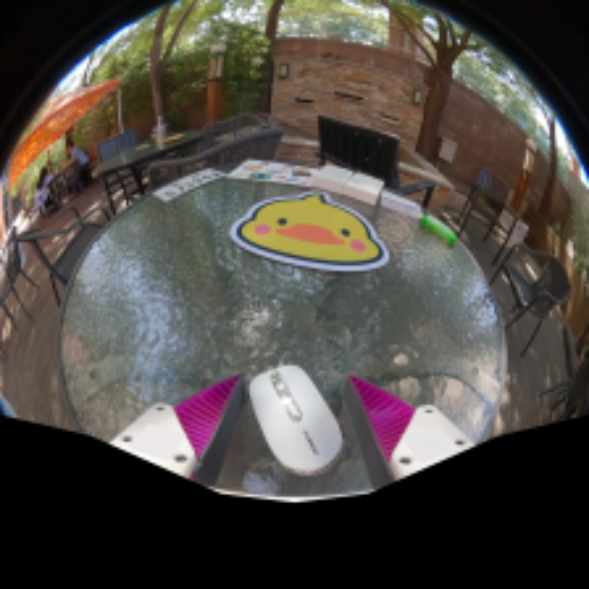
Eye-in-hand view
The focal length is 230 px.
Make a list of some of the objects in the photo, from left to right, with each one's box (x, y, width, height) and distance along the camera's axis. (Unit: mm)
1. white box: [110, 402, 87, 77]; 69 mm
2. black metal chair: [150, 126, 134, 63]; 756 mm
3. black metal chair: [197, 113, 76, 40]; 1800 mm
4. yellow duck mouse pad: [231, 192, 158, 79]; 359 mm
5. white box: [313, 166, 39, 29]; 468 mm
6. black metal chair: [318, 116, 118, 94]; 885 mm
7. white box: [342, 174, 42, 31]; 453 mm
8. white box: [389, 405, 84, 74]; 71 mm
9. green marker: [421, 213, 37, 34]; 424 mm

